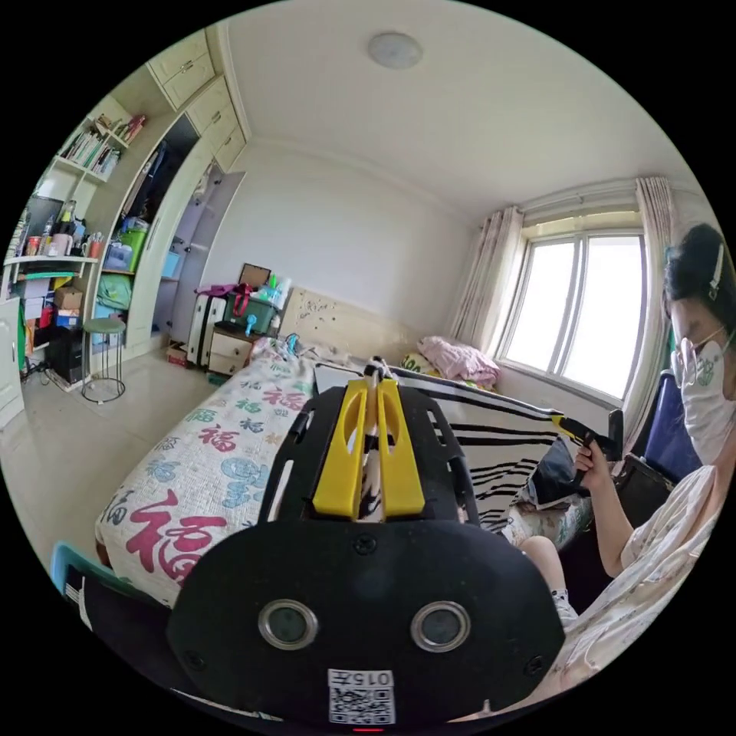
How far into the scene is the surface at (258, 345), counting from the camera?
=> Looks like 1.951 metres.
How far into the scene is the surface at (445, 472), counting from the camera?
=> Looks like 0.070 metres.
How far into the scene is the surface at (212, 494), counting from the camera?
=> Looks like 0.387 metres.
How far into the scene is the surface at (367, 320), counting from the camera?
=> Looks like 2.857 metres.
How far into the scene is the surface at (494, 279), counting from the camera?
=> Looks like 2.296 metres.
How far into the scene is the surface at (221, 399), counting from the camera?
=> Looks like 0.841 metres.
